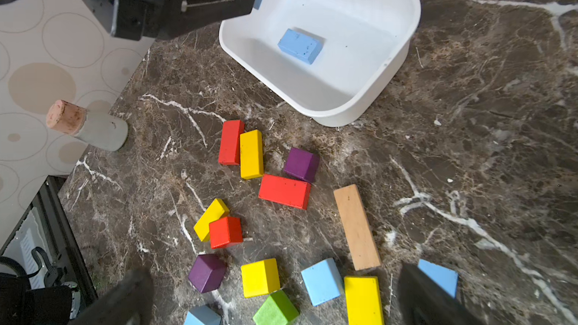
the purple cube lateral offset from jaws = Right: 2.9 cm.
the purple cube forward distance from tips along the gripper's axis = 18.0 cm.
